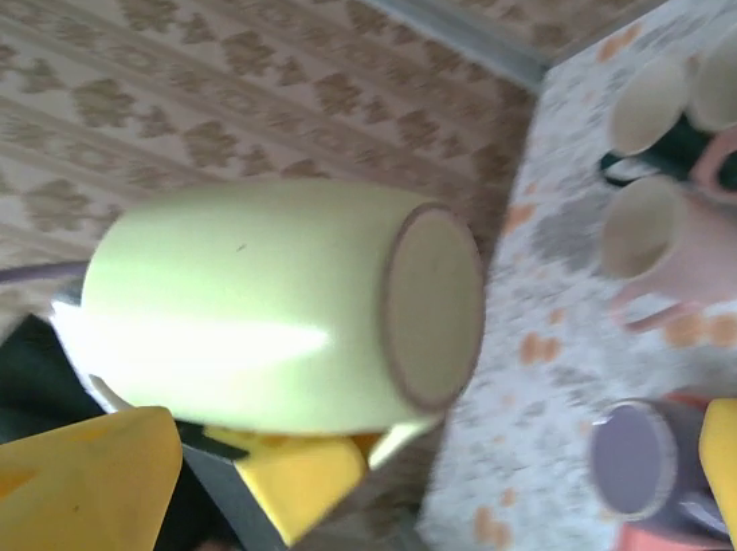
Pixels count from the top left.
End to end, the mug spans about 12.1 cm.
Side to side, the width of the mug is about 7.1 cm.
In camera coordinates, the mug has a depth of 12.8 cm.
